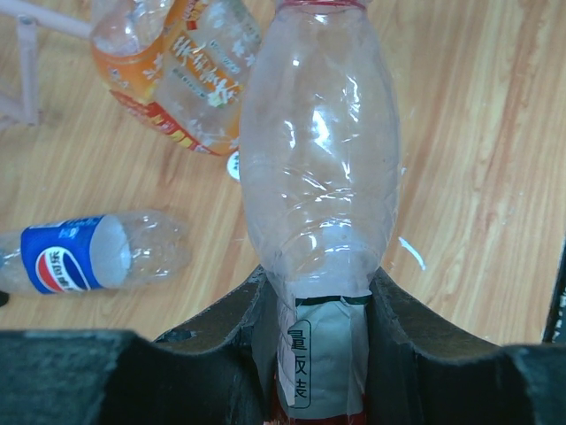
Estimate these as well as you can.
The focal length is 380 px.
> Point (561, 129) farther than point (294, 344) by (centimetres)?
19.3
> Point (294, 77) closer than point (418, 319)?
No
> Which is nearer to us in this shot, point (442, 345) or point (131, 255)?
point (442, 345)
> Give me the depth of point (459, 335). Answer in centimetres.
7.3
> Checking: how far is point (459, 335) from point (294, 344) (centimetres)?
4.2
